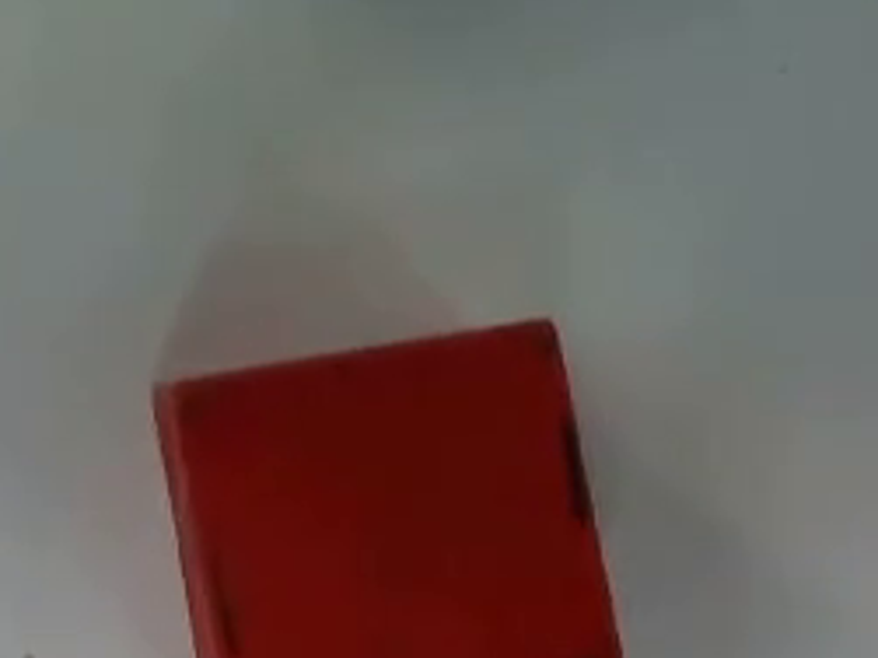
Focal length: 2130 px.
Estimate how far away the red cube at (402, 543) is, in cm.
26.6
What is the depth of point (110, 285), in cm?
31.0
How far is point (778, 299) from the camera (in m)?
0.31
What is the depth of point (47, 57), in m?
0.31
